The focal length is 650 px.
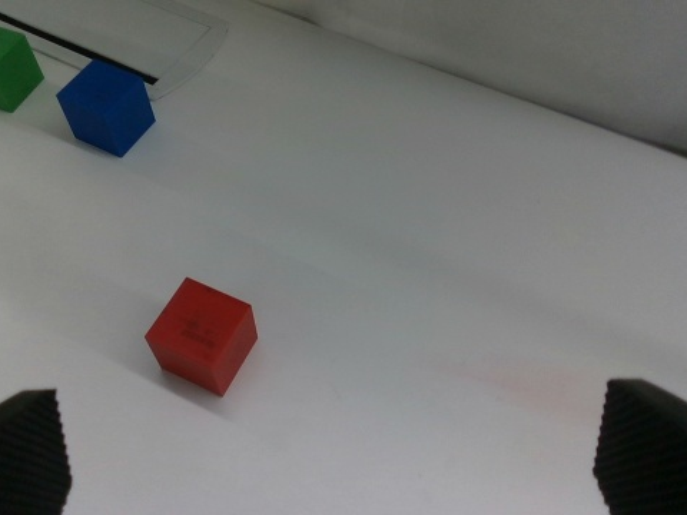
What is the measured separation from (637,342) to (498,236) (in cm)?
12.1

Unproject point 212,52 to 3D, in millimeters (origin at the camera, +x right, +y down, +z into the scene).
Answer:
(-123, -193, 606)

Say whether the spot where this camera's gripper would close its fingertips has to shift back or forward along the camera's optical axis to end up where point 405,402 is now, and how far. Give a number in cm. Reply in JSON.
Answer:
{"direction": "forward", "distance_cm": 31.7}

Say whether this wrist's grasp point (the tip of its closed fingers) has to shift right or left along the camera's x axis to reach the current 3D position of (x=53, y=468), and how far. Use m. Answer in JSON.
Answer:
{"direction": "left", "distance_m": 0.051}

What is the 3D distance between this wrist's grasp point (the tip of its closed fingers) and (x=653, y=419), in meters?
0.05

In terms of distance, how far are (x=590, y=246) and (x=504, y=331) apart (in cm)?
10.3

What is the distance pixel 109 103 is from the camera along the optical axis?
1.650 ft

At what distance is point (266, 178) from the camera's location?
0.53m

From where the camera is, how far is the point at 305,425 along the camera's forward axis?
16.75 inches

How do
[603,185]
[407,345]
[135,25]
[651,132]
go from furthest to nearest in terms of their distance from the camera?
[135,25] > [651,132] > [603,185] > [407,345]

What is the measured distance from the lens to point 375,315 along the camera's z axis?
0.47 meters

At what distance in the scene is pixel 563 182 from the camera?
537 millimetres

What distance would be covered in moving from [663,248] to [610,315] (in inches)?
3.05

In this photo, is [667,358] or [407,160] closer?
[667,358]

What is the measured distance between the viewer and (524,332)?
465 millimetres

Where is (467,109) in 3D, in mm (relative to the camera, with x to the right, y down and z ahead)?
(110, -131, 581)

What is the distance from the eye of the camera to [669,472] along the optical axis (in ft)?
0.33

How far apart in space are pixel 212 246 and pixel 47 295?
0.408 ft

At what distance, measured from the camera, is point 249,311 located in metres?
0.41

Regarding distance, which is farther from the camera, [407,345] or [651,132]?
[651,132]

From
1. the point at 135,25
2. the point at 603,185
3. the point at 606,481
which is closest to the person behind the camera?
the point at 606,481

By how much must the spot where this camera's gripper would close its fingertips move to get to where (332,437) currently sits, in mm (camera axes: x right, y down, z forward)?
(-8, 86, 303)

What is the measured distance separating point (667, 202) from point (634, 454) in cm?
47.5

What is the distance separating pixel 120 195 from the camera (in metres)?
0.52

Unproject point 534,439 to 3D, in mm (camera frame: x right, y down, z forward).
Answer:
(123, 118, 426)

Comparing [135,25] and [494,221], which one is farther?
[135,25]

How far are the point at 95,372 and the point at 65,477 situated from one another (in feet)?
1.14
